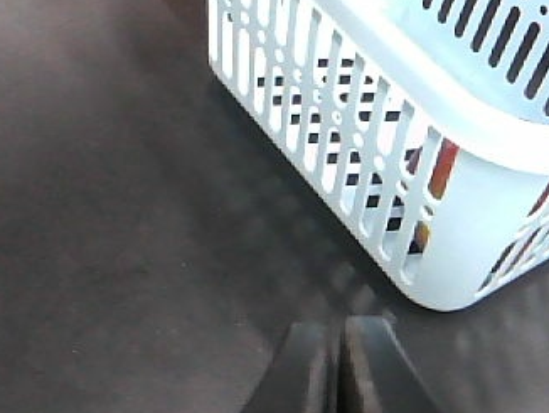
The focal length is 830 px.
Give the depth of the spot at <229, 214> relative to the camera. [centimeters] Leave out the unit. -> 46.6
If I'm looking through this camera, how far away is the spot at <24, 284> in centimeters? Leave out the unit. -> 42.4
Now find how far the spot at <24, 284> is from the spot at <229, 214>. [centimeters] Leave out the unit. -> 11.1
